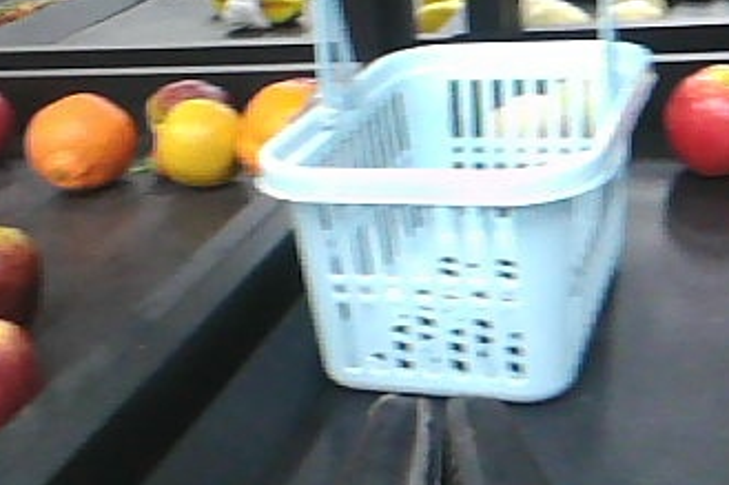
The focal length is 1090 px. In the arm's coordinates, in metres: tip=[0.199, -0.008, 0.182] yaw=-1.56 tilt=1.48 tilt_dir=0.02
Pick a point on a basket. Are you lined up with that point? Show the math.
Basket: pixel (404, 189)
Going straight down, the gripper lands: below the image
Gap right in the image ~ -0.026 m
Gap up in the image ~ 0.409 m
Image right, in the arm's axes = (cos(yaw), sin(yaw)) = (cos(-1.56), sin(-1.56)) = (0.011, -1.000)
Image up, in the arm's axes = (-sin(yaw), cos(yaw)) = (1.000, 0.011)
Move = gap right * image right + gap up * image up = -0.026 * (0.011, -1.000) + 0.409 * (1.000, 0.011) = (0.409, 0.030) m
Goal = tip + move = (0.199, -0.008) + (0.409, 0.030) = (0.608, 0.022) m
Distance to move = sqrt(0.409**2 + 0.030**2) = 0.410 m
Lined up (within 0.02 m)? 0.410 >= 0.02, so no
